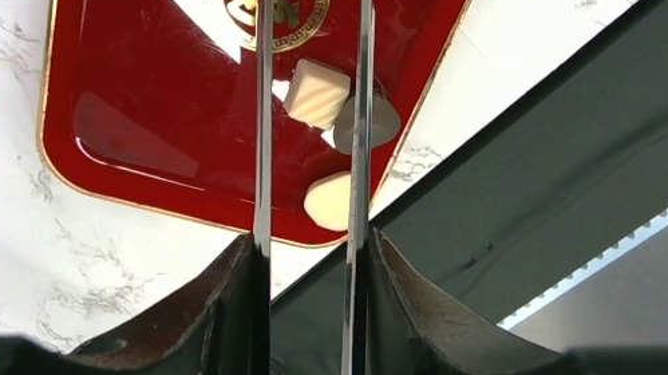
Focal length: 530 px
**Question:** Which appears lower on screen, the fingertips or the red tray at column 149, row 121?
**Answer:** the fingertips

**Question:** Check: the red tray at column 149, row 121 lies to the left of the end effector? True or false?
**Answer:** true

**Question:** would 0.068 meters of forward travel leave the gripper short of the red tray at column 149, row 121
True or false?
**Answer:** true

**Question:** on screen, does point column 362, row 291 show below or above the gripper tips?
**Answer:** below

